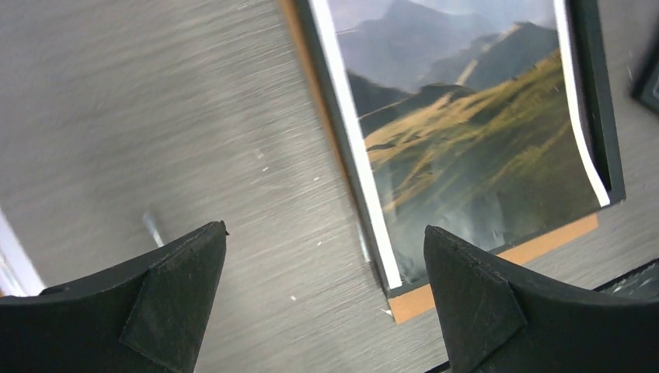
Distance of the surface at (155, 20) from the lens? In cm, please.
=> I'd estimate 31.7 centimeters.
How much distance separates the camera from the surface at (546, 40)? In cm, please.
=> About 39.0 centimeters.
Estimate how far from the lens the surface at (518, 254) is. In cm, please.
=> It's about 42.9 centimeters away.
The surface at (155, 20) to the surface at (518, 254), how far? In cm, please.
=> That's roughly 49.0 centimeters.
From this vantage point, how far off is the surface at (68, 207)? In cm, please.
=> The camera is 32.5 centimeters from the surface at (68, 207).
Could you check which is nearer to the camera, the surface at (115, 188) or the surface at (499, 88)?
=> The surface at (115, 188) is nearer the lens.
